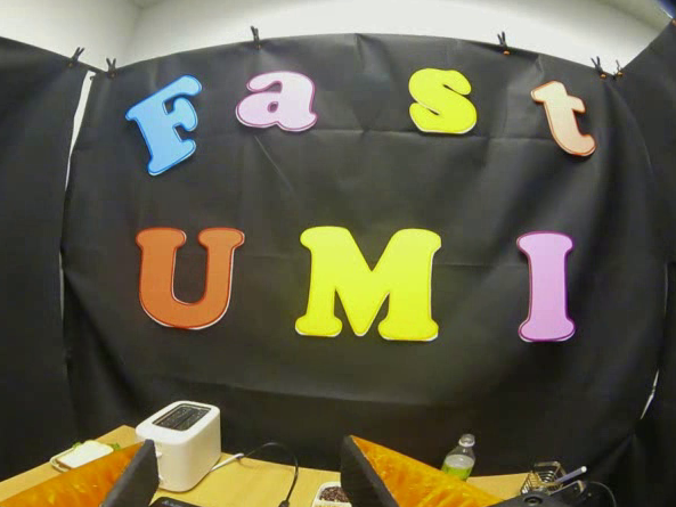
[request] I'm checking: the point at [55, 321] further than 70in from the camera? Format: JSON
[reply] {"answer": false}
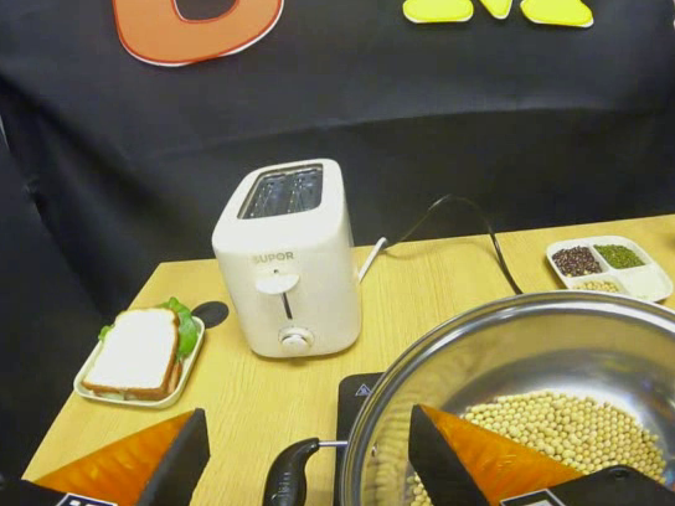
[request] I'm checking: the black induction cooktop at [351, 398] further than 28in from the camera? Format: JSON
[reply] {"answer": false}
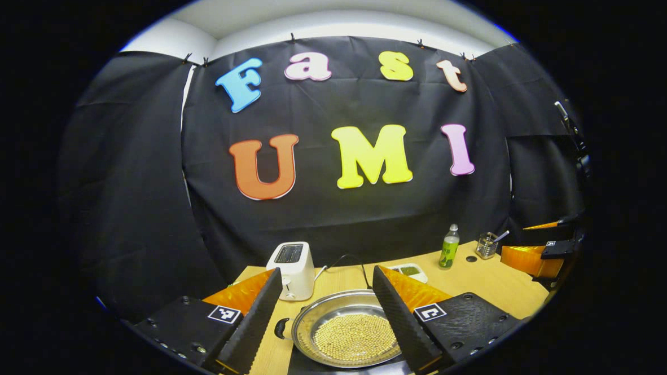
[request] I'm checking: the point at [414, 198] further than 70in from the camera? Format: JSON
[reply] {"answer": false}
